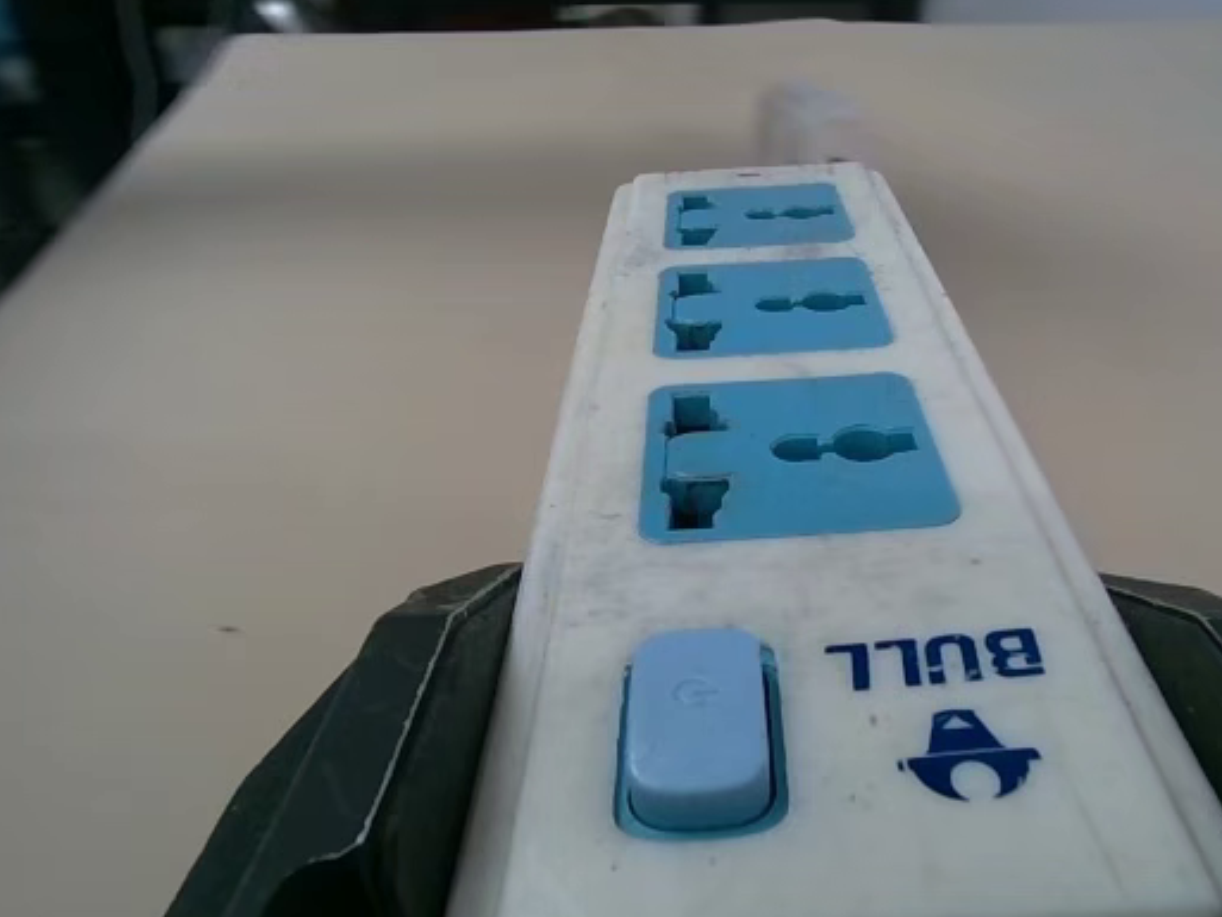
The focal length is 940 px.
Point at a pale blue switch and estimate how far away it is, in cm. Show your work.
Position in the image: (696, 710)
Edges: (625, 736), (767, 724)
Size in pixels = sqrt((767 - 625)^2 + (736 - 724)^2) = 143 px
True size: about 1.0 cm
Depth = focal length * true size / size in pixels = 940 * 1.0 / 143 = 6.6 cm
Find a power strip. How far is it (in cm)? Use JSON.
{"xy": [832, 741], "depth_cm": 7.0}
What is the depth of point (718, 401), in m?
0.112
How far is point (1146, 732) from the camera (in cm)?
6.9
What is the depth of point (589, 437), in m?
0.108
